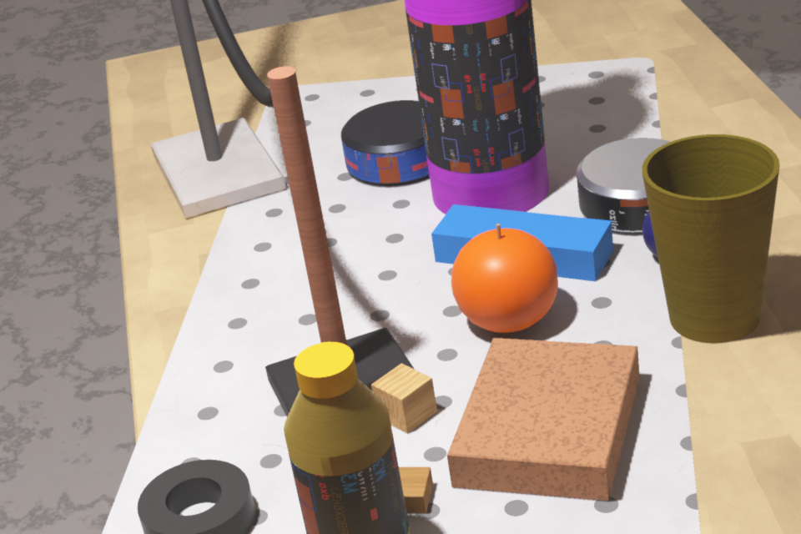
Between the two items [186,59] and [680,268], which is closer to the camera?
[680,268]

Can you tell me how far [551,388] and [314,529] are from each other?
175 mm

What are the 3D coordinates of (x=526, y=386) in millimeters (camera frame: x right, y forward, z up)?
(74, 883, -70)

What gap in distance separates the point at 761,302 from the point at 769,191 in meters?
0.087

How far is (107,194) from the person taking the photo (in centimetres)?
253.2

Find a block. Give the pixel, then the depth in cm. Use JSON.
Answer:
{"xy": [560, 234], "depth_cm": 102.3}

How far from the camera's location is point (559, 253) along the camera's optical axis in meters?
1.011

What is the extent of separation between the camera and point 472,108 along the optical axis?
41.30 inches

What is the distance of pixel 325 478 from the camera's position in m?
0.757

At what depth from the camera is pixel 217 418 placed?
93.9cm

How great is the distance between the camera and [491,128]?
3.470ft

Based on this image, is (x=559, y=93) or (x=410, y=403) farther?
(x=559, y=93)

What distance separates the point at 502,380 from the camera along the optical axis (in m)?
0.891

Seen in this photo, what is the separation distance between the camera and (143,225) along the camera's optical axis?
1163 mm

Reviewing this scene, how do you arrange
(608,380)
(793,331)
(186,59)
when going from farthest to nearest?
1. (186,59)
2. (793,331)
3. (608,380)

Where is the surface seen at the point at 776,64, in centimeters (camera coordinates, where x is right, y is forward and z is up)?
(64.9, 260.2, 34.9)

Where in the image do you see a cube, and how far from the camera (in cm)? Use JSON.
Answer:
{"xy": [406, 396], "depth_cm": 88.9}

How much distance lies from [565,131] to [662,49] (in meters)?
0.162

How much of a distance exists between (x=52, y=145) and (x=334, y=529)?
2.066m
